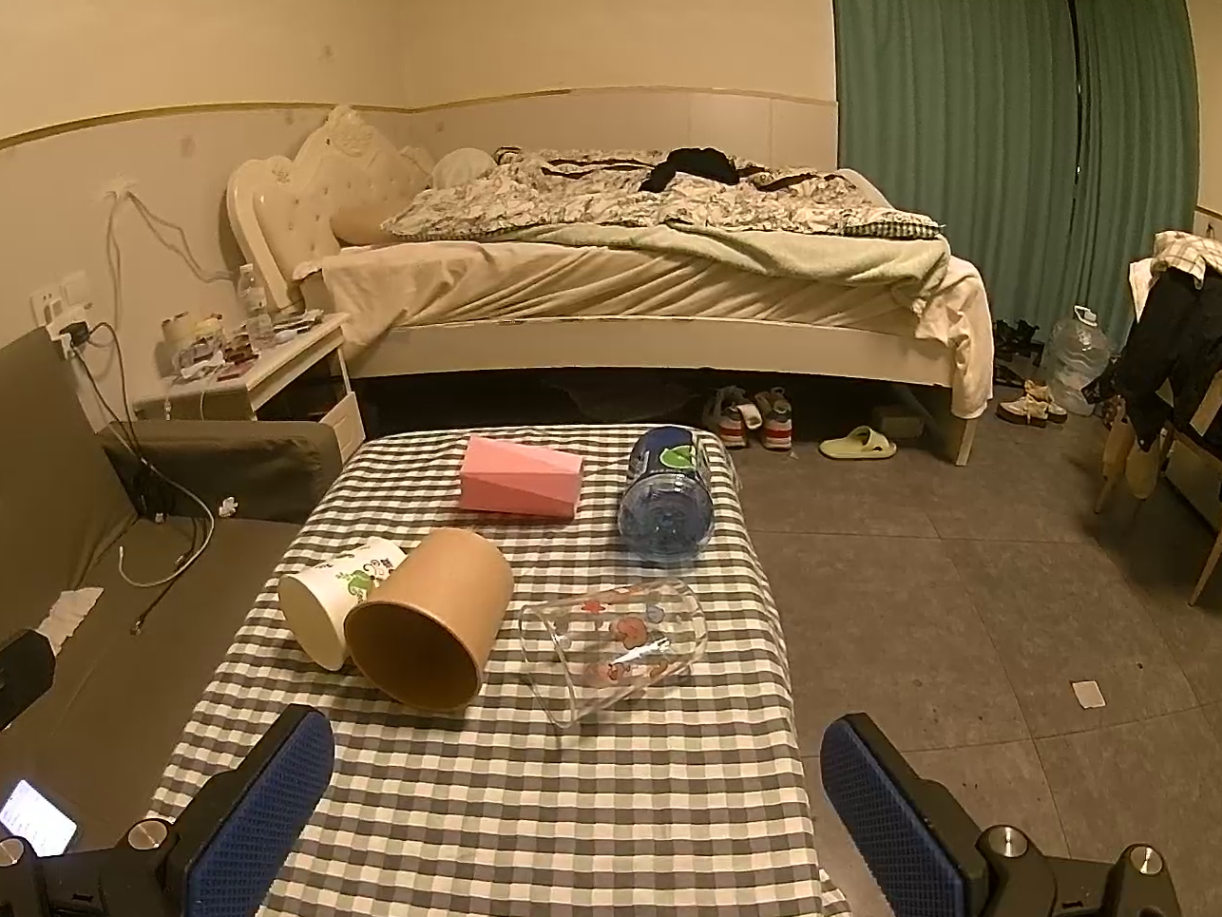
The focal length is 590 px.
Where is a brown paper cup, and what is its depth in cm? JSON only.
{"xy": [434, 619], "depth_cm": 30.1}
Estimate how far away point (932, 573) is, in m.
1.157
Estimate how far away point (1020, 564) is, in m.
1.154
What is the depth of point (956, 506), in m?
1.354
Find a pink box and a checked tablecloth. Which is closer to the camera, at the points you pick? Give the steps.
Pink box: at (522, 476), depth: about 47.4 cm
Checked tablecloth: at (486, 856), depth: about 26.9 cm
Compare the depths: 26.9 < 47.4
Closer: checked tablecloth
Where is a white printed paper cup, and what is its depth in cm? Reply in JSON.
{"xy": [339, 595], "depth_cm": 34.6}
